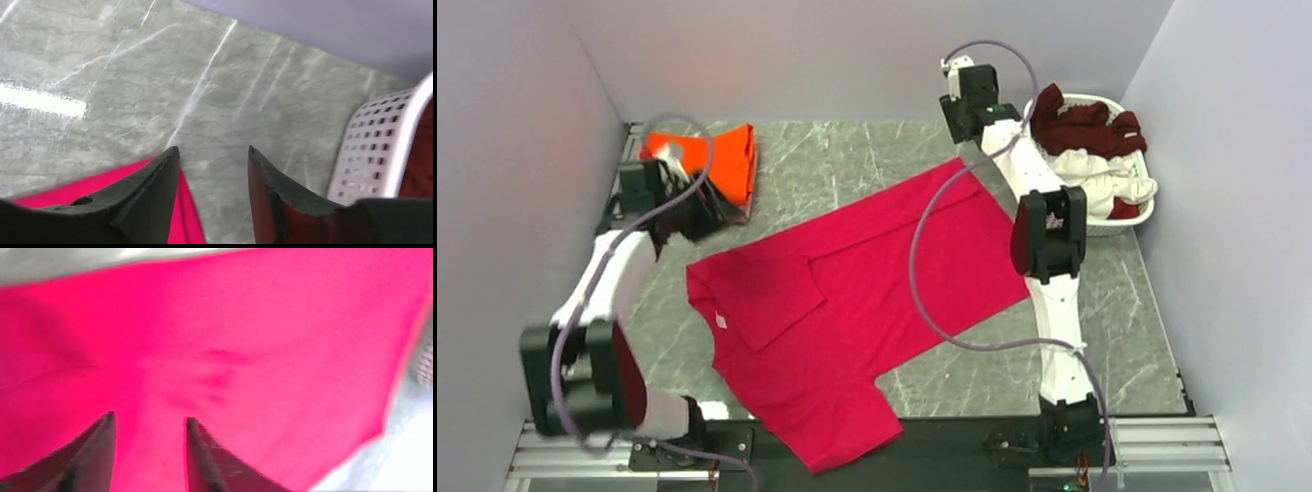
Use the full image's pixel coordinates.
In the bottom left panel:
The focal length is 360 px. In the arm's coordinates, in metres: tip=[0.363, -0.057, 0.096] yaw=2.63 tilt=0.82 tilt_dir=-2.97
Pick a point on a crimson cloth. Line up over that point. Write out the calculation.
Crimson cloth: at (175, 334)
Spot straight below the gripper: (72, 372)
Error right in the picture ≈ 0.079 m
Error up in the picture ≈ 0.008 m
Picture right, in the arm's axes = (cos(yaw), sin(yaw)) = (cos(2.63), sin(2.63)) = (-0.872, 0.490)
Picture up, in the arm's axes = (-sin(yaw), cos(yaw)) = (-0.490, -0.872)
Move = error right × picture right + error up × picture up = 0.079 × (-0.872, 0.490) + 0.008 × (-0.490, -0.872) = (-0.073, 0.032) m
New position = tip + move = (0.363, -0.057) + (-0.073, 0.032) = (0.290, -0.025) m
Length of the move = √((-0.073)² + 0.032²) = 0.080 m
Lined up before the move (within 0.02 m)? 0.080 ≥ 0.02, so no
